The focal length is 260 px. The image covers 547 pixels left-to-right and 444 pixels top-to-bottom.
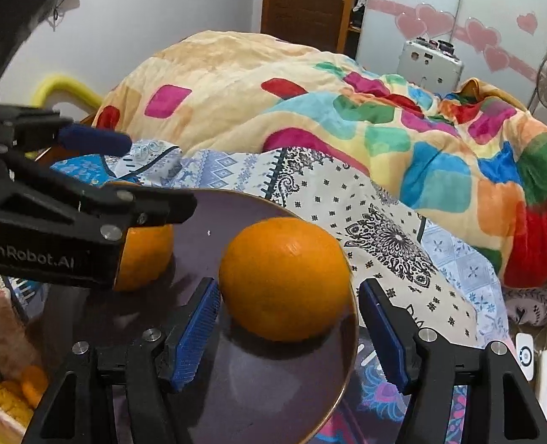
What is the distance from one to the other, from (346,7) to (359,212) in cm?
177.0

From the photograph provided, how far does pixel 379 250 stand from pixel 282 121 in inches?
8.36

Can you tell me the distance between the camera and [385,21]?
121.9cm

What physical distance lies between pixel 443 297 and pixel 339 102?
0.39 m

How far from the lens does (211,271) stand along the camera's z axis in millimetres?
163

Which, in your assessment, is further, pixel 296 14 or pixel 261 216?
pixel 296 14

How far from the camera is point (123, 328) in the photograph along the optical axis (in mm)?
128

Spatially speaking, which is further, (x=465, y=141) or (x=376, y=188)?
(x=465, y=141)

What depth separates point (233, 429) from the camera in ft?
0.31

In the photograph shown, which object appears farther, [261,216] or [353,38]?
[353,38]

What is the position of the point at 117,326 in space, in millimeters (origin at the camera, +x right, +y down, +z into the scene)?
(-95, 63, 129)

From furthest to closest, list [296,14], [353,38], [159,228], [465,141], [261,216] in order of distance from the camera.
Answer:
1. [296,14]
2. [353,38]
3. [465,141]
4. [261,216]
5. [159,228]

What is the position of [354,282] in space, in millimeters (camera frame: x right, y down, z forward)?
(53, 40, 164)

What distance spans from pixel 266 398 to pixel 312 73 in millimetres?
637

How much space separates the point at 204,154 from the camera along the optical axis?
0.34 metres

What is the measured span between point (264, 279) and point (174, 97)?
458 millimetres

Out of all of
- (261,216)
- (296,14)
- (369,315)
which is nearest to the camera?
(369,315)

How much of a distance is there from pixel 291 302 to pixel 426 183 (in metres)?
0.33

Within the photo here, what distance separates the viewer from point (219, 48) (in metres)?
0.54

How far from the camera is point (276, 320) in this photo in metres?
0.11

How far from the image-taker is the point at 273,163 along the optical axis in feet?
0.97

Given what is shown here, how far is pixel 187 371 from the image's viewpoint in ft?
0.23

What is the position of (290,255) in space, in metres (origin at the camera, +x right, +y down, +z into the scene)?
(0.007, 0.013, 0.103)
